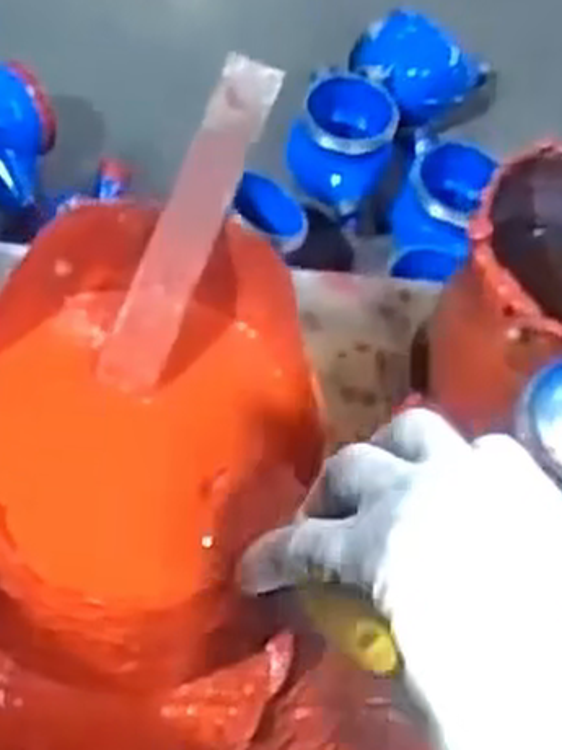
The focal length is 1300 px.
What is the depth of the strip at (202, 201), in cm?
55.2
